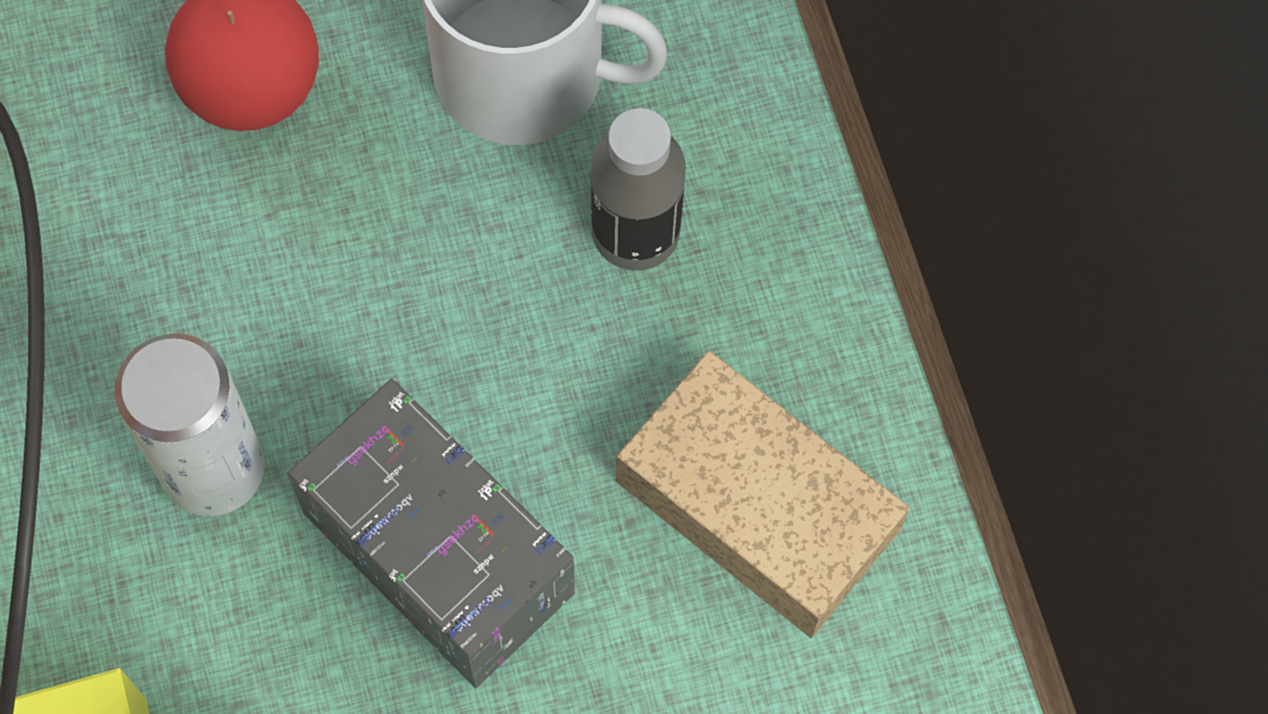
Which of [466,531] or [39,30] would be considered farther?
[39,30]

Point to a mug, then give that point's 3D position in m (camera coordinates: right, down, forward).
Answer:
[533, 75], at (-0.051, -0.142, 1.233)

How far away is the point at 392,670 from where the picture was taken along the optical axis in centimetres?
121.3

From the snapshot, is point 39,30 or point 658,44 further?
point 39,30

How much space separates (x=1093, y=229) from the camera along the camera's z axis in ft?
5.178

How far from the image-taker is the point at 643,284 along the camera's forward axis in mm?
1283

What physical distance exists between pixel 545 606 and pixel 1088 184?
0.552 meters

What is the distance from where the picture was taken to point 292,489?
1243mm

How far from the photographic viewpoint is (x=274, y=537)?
123.4cm

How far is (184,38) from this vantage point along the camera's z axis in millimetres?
1253

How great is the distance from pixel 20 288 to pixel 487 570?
31.3 centimetres

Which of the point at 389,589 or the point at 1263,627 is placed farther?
the point at 1263,627

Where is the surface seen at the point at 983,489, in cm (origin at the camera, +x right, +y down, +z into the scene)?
(28.9, 11.0, 201.6)

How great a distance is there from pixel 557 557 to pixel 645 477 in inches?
2.77

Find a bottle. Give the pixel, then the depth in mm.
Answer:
(637,191), 1200 mm

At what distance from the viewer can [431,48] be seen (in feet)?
4.145

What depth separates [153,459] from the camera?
1154mm

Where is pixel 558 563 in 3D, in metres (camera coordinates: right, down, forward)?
(-0.036, 0.098, 1.156)

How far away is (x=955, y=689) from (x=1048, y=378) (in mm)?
599
